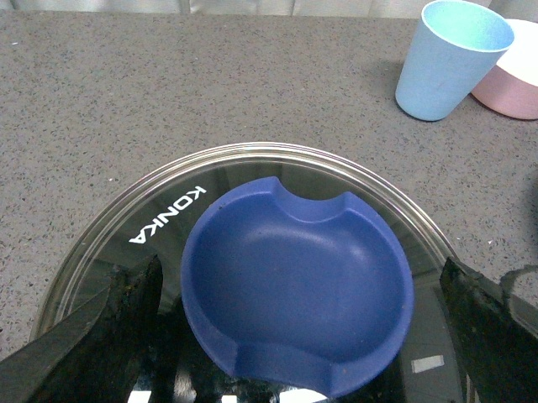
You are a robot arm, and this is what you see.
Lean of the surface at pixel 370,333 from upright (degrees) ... 67
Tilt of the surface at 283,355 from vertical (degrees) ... 74
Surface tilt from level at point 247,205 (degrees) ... 38
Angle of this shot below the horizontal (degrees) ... 55
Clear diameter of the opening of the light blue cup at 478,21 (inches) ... 2.7
